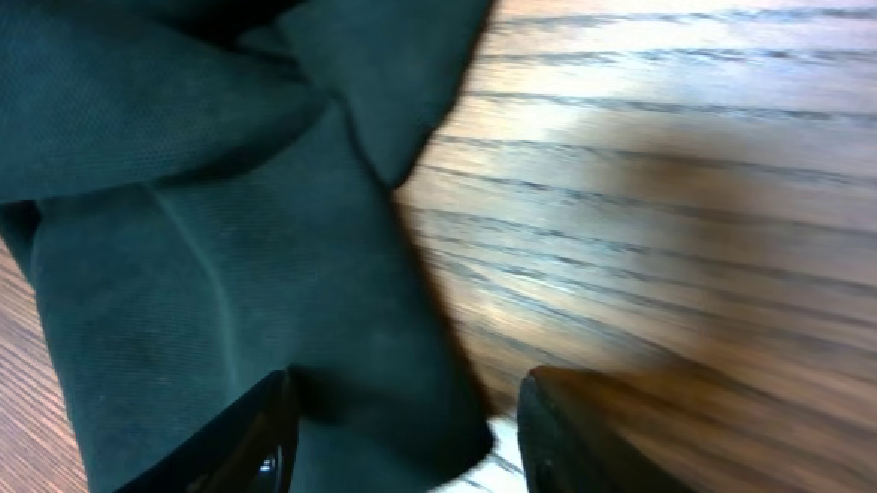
### The black fabric garment at x=193, y=99: how far above or below the gripper axis, as the wrist camera sees it? (Unit: cm) Positive means up.
5.4

### Side offset from my fingertips to the black fabric garment at x=193, y=99? (Unit: cm) Count right as positive.
-4.0

### How far must I push the gripper forward so the fingertips line up with the black fabric garment at x=193, y=99? (Unit: cm)
2.0

